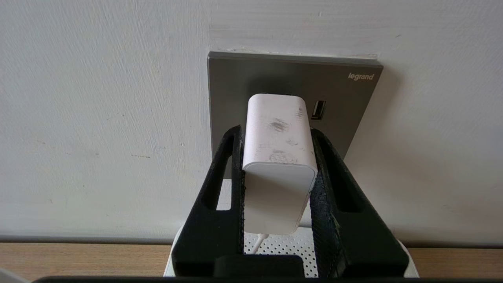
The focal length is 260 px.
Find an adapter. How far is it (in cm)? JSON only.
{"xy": [276, 137], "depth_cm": 10.7}
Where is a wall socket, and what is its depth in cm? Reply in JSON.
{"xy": [334, 90], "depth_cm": 13.5}
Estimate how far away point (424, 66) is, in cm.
13.5
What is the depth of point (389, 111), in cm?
15.4
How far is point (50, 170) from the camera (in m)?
0.190
